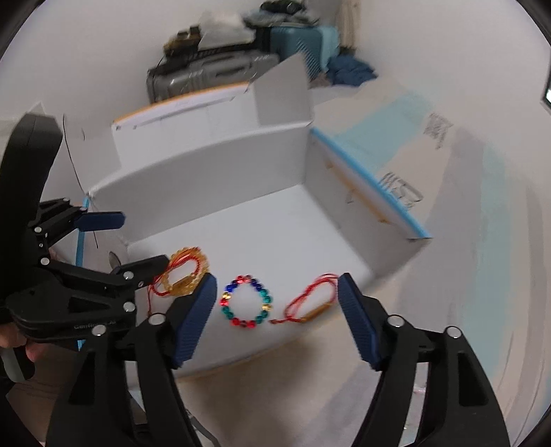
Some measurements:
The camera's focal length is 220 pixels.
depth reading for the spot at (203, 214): 13.1 inches
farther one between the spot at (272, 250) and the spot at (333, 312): The spot at (272, 250)
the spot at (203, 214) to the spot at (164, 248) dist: 3.3 inches
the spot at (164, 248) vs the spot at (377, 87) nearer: The spot at (164, 248)
